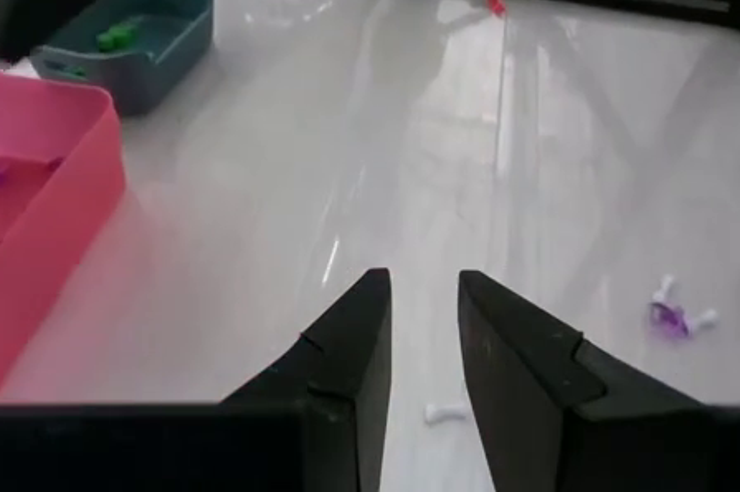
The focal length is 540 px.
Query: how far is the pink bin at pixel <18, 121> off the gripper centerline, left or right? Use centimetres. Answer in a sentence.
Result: In the left-right direction, the pink bin at pixel <18, 121> is displaced from the claw by 24.3 cm left.
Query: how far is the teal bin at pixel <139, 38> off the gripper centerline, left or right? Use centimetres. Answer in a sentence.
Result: In the left-right direction, the teal bin at pixel <139, 38> is displaced from the claw by 22.1 cm left.
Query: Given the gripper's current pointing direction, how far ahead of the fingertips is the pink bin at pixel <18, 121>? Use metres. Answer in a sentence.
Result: The approach-axis offset between the TCP and the pink bin at pixel <18, 121> is 0.242 m.
